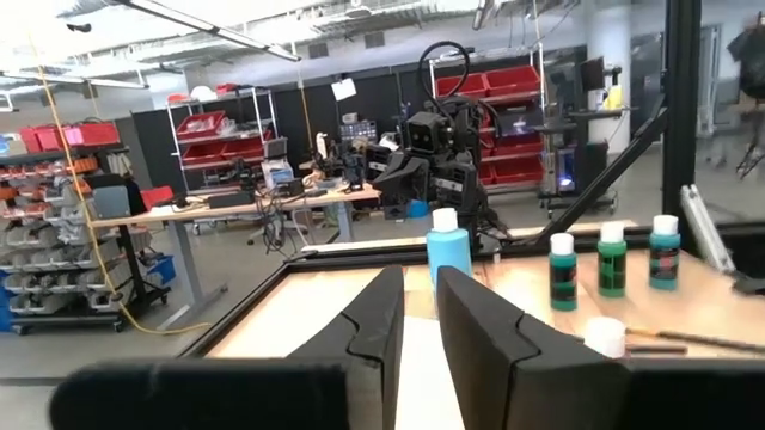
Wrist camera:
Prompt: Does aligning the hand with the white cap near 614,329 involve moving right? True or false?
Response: True

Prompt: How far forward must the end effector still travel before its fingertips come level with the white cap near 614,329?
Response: About 20.7 centimeters

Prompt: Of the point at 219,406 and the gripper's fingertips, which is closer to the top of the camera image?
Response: The gripper's fingertips

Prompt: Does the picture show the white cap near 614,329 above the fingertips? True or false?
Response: False

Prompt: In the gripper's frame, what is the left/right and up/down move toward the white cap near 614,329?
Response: Right: 20.4 centimeters; down: 16.5 centimeters

